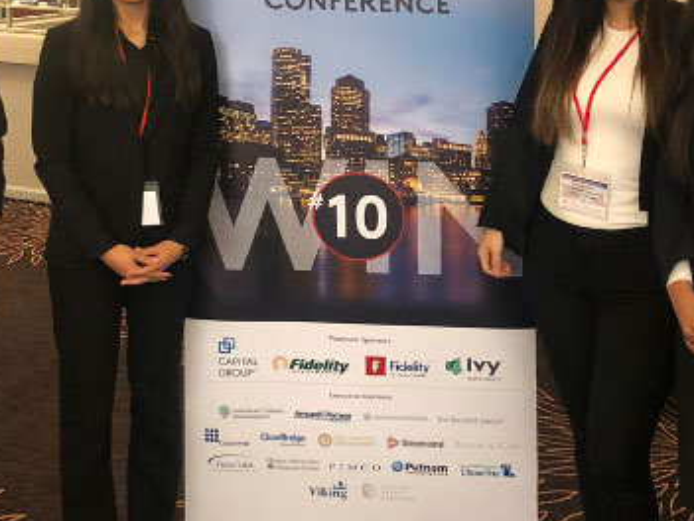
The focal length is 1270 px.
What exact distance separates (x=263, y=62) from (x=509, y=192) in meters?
0.69

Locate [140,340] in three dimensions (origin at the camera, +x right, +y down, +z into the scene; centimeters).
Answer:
(-44, 17, 273)

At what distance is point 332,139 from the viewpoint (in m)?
2.93

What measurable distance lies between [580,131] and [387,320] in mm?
767

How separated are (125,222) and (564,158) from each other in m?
0.90

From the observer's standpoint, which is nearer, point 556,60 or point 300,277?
point 556,60

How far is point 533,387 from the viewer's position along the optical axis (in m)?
3.00

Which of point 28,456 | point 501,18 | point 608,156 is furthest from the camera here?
point 28,456

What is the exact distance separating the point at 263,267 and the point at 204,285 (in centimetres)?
15

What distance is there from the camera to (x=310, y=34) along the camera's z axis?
2901 mm

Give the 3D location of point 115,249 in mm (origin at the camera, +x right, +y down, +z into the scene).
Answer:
(-467, -22, 2561)

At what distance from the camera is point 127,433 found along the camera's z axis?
4019 mm

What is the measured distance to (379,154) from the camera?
2936mm

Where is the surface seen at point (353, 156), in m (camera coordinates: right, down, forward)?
(0.02, -0.24, 2.94)

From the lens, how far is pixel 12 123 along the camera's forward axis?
7.63m

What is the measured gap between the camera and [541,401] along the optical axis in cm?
440

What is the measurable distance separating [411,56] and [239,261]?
0.62 m

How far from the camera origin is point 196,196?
8.84 ft

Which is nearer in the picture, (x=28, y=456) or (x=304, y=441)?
(x=304, y=441)

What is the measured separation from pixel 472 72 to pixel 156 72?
2.41 feet

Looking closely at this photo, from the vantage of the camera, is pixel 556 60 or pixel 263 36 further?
pixel 263 36

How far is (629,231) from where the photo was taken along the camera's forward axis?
2370 millimetres

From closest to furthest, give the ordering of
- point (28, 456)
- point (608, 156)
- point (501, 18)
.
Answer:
point (608, 156) < point (501, 18) < point (28, 456)
